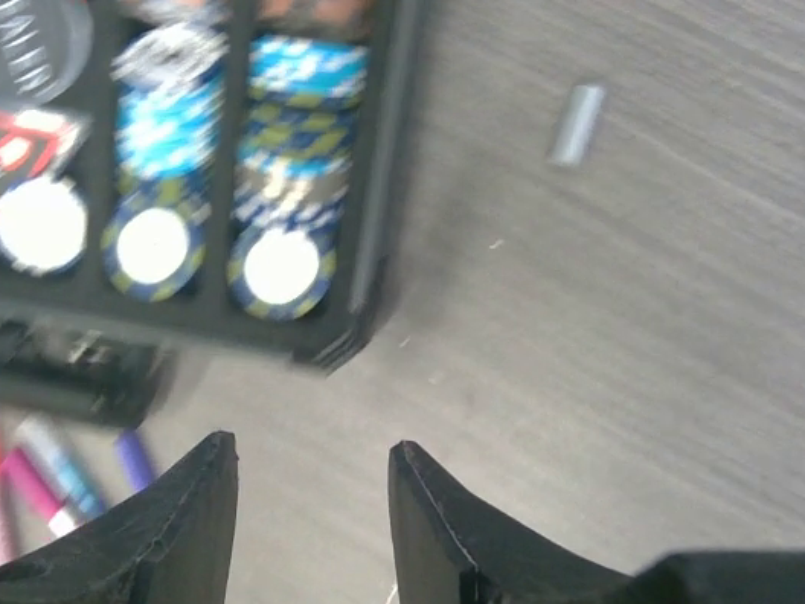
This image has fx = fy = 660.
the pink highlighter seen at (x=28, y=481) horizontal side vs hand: left
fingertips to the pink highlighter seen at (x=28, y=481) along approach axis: 95 millimetres
